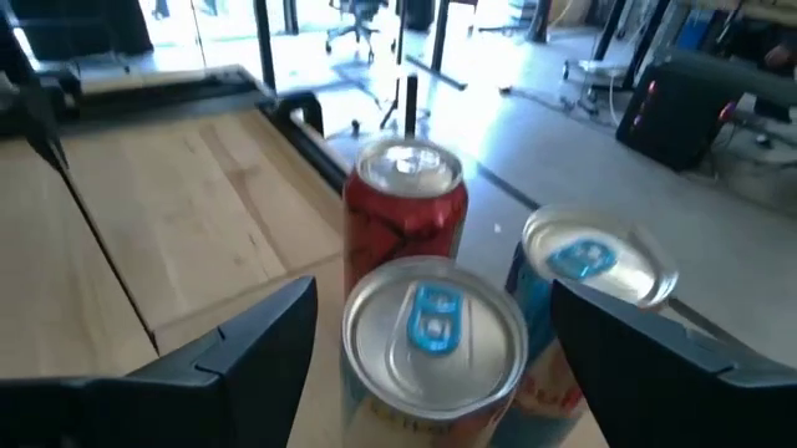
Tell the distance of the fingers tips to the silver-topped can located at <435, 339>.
1.4 centimeters, roughly.
